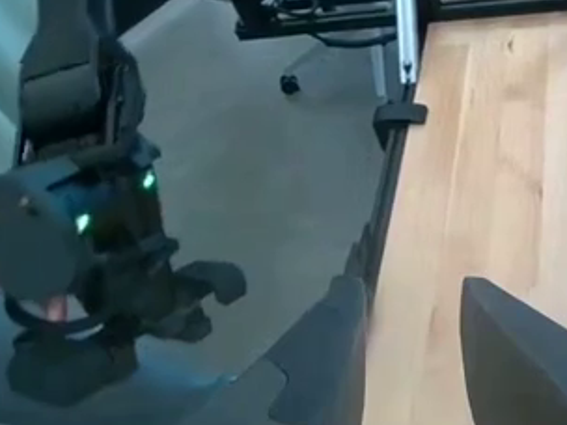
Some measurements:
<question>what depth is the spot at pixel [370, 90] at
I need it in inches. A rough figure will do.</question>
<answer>78in or so.</answer>
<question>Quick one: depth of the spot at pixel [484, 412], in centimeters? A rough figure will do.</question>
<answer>Close to 9cm.</answer>
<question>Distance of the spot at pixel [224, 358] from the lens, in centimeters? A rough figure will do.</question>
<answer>Roughly 162cm.</answer>
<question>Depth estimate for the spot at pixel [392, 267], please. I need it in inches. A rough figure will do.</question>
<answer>I'd say 23in.</answer>
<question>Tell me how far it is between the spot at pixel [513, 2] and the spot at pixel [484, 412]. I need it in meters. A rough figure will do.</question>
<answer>Best guess: 0.73m.</answer>
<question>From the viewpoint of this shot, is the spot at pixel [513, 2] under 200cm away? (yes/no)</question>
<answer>yes</answer>
